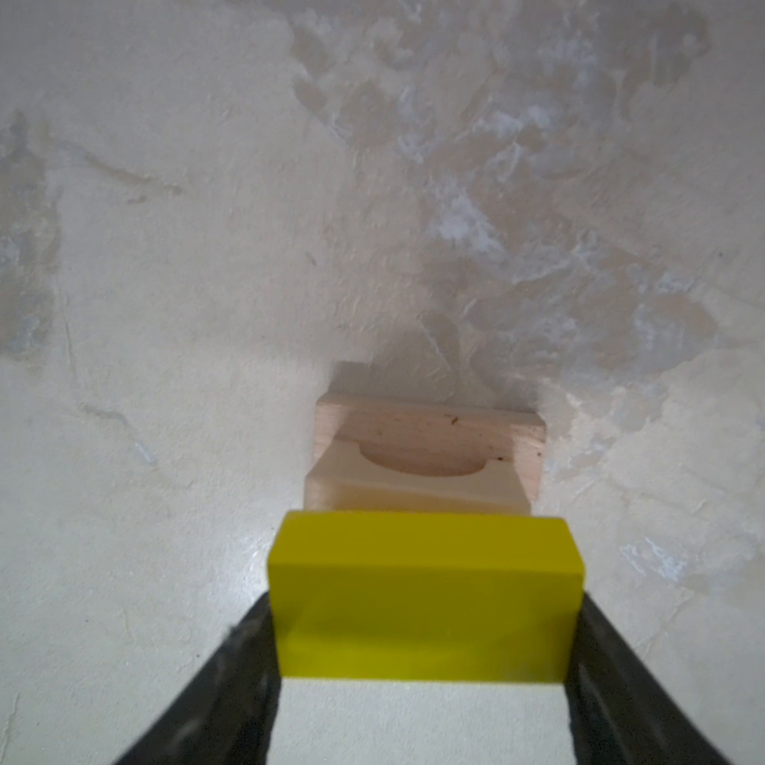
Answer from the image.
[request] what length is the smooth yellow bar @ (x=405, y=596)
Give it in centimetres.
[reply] Approximately 5.8 cm
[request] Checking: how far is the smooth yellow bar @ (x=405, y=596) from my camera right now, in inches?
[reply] Approximately 3.2 in
